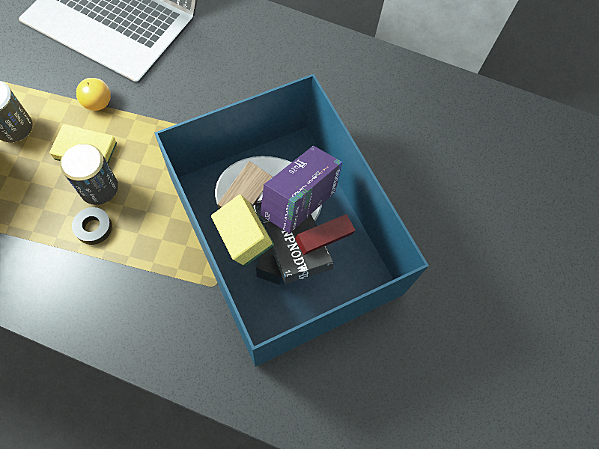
Now find how far the block near (247,185) is from the can near (89,173).

10.9 inches

From the camera, how far is the can near (89,173)?

37.0 inches

What is the Euclidean distance between the sponge near (242,230) and the box near (300,188)?

4.4 inches

how far away is the spot at (250,116) from the camera in this shot

39.1 inches

72 inches — is the block near (247,185) closer than that to the camera? Answer yes or no.

Yes

